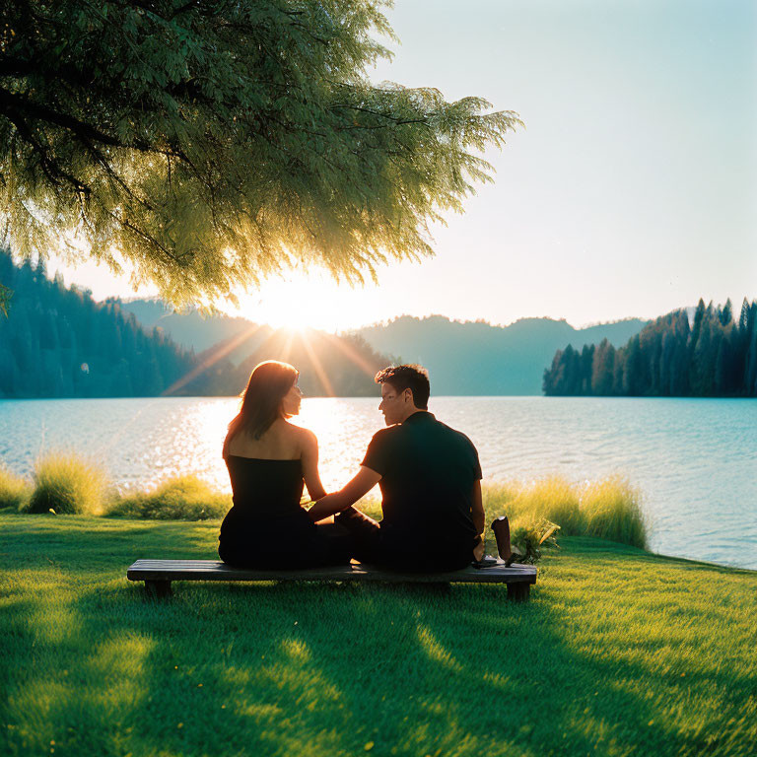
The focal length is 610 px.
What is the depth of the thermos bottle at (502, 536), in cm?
462.9
